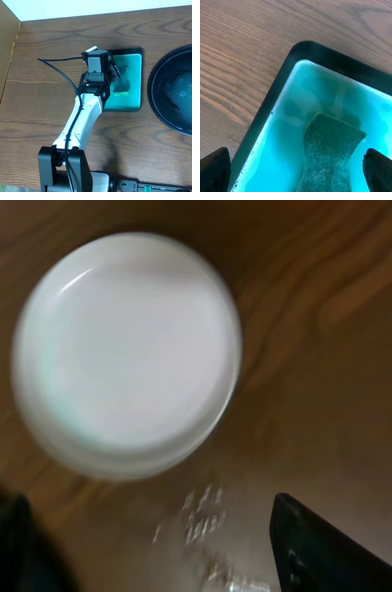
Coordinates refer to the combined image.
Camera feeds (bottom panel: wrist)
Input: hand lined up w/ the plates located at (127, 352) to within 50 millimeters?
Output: Yes
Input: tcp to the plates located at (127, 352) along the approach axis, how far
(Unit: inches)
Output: 8.3 inches ahead.
